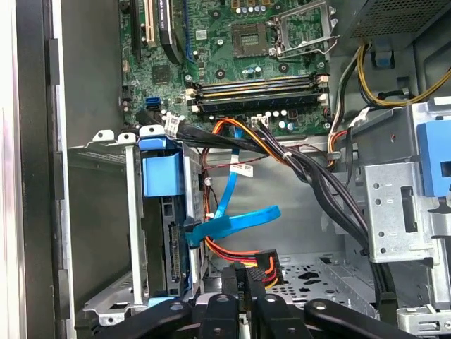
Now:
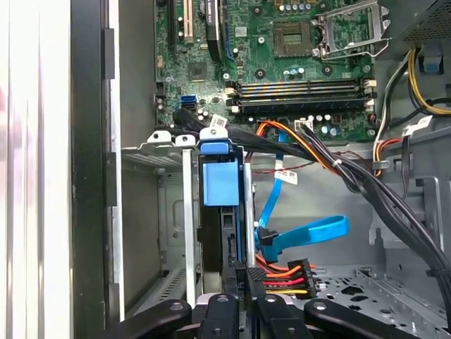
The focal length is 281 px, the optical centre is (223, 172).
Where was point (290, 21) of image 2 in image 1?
[247, 23]
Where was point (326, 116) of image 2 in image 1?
[282, 112]
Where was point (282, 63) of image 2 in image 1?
[241, 63]
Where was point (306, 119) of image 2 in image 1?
[262, 115]
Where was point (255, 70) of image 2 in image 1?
[215, 71]
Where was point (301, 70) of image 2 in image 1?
[258, 69]
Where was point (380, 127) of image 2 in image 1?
[334, 120]
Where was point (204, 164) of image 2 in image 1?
[144, 159]
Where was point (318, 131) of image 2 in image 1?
[277, 126]
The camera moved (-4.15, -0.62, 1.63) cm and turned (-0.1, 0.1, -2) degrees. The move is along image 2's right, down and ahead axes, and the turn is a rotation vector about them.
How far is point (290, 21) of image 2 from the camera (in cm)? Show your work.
Same point in image 1: (247, 23)
Lens distortion: small
Corrected for the turn = (247, 23) rotated by (0.1, -0.1, 2) degrees = (252, 23)
Disparity in x = 252 - 290 = -38 px
Pixels from centre = 252 - 223 = 29 px
Depth = (focal length * move right - pixels from centre * move ahead) / disparity = (281 * (-4.15) - 29 * 1.63) / (-38) = (-1166.15 - 47.27) / (-38) = -1213.42 / (-38) = 31.9 cm
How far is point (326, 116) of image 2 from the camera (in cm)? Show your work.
Same point in image 1: (282, 112)
Lens distortion: small
Corrected for the turn = (282, 112) rotated by (0.1, -0.1, 2) degrees = (284, 114)
Disparity in x = 284 - 326 = -42 px
Pixels from centre = 284 - 223 = 61 px
Depth = (focal length * move right - pixels from centre * move ahead) / disparity = (281 * (-4.15) - 61 * 1.63) / (-42) = (-1166.15 - 99.43) / (-42) = -1265.58 / (-42) = 30.1 cm
